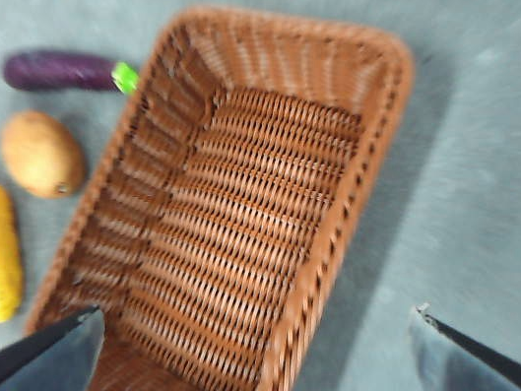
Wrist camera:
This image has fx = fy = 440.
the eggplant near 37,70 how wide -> It measures about 3.0 centimeters.
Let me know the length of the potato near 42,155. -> close to 8.4 centimeters
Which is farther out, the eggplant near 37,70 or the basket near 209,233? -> That would be the eggplant.
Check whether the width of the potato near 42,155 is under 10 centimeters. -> yes
